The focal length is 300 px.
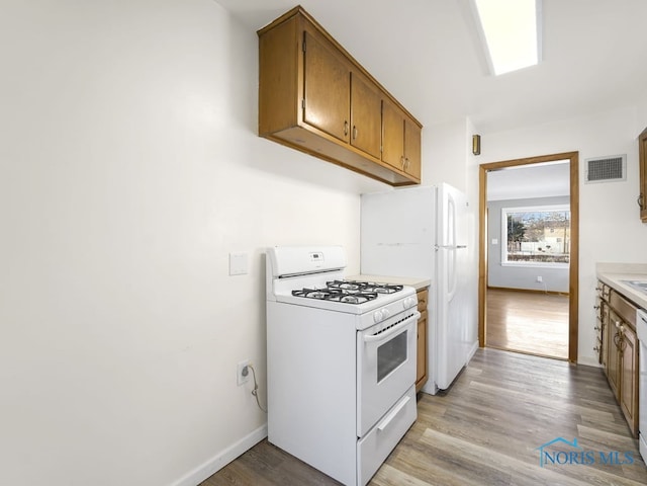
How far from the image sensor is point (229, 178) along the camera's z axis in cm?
170

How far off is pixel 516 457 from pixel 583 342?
203 cm

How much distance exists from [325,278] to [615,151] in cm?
309

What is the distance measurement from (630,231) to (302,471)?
3493 mm

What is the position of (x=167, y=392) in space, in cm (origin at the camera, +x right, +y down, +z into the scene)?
(-73, 69, 142)

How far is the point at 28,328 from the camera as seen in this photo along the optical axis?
41.1 inches

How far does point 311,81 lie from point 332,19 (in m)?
0.38

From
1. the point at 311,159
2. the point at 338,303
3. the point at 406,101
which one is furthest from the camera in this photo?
the point at 406,101

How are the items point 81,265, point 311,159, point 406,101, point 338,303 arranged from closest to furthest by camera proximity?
point 81,265, point 338,303, point 311,159, point 406,101

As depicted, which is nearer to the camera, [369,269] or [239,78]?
[239,78]

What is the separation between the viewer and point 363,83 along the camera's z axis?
2221 mm

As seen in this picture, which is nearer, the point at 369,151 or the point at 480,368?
the point at 369,151

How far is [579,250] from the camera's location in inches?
120

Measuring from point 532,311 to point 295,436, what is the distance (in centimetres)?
527

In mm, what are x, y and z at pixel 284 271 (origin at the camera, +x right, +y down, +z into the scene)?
(-233, 173, 1827)

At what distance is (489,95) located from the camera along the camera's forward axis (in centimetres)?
261

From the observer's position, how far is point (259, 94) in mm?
1847

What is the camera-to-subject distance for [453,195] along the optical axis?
2.57 metres

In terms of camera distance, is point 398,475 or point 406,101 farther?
point 406,101

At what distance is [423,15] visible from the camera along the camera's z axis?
1.72 meters

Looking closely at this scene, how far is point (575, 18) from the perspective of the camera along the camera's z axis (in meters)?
1.72

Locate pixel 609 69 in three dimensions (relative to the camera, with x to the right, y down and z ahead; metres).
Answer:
(2.10, -1.27, 2.24)

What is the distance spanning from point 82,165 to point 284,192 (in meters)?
1.09
